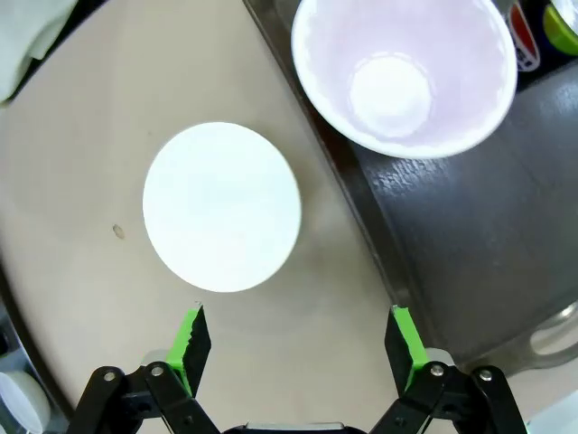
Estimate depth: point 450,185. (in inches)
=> 8.8 inches
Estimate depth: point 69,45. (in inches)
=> 10.4 inches
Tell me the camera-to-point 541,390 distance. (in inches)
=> 9.2 inches
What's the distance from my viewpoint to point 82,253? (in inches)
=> 11.5 inches
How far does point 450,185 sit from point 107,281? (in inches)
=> 12.7 inches
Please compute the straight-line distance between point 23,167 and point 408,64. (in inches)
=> 16.6 inches
